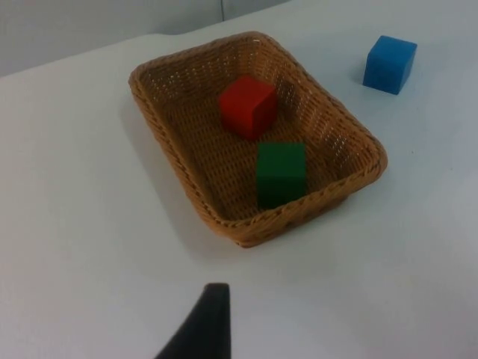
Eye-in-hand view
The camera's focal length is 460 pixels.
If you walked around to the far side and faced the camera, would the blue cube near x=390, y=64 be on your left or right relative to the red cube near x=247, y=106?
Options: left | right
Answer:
left
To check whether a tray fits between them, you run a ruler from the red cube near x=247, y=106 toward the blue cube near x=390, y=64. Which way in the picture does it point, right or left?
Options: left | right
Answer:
right
